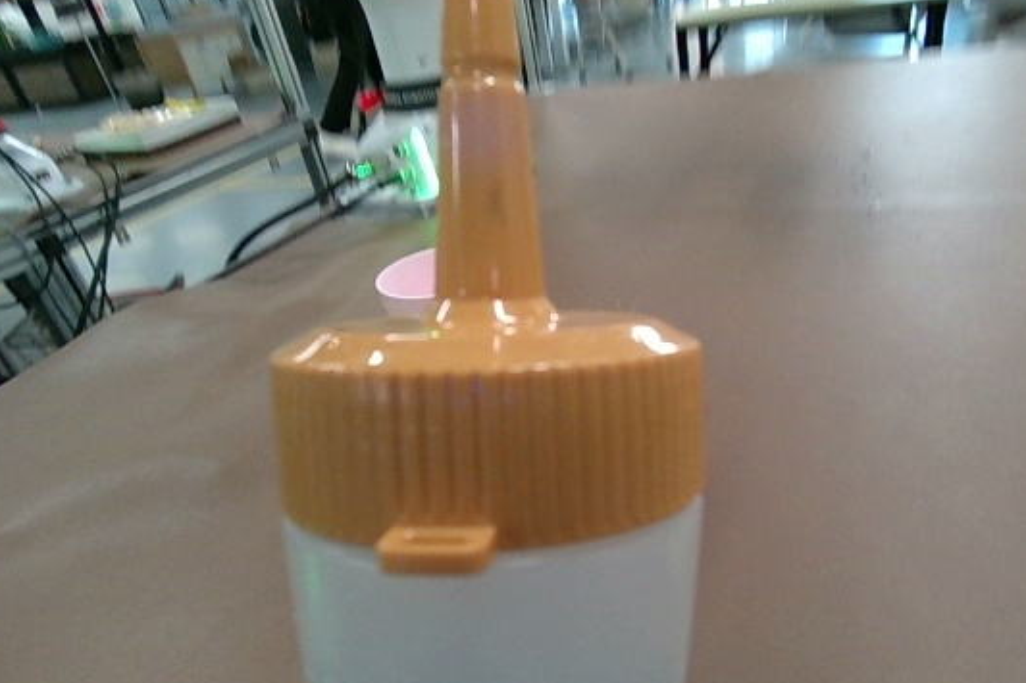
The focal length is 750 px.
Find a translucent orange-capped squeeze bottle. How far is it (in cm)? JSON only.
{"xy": [493, 458], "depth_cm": 7.3}
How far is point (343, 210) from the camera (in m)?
0.983
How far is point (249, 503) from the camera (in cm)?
47.6
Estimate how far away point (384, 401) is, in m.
0.074
